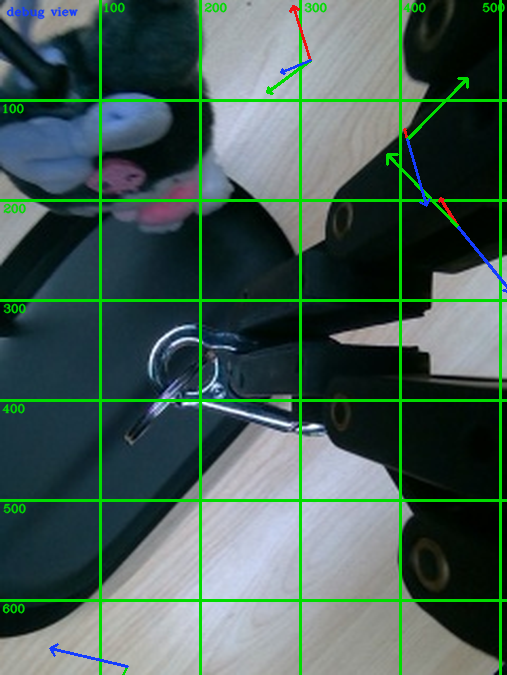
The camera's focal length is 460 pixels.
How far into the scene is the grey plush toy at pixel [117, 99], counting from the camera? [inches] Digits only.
5.4

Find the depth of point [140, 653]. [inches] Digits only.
10.6

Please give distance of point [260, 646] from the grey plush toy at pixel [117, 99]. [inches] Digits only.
11.7

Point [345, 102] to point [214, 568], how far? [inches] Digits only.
11.4

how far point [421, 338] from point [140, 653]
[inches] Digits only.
10.3

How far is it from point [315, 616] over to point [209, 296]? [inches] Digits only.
8.2

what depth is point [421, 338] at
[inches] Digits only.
10.9

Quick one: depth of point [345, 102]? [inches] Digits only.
11.1

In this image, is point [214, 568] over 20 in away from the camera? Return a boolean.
False

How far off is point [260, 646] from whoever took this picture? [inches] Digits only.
10.7

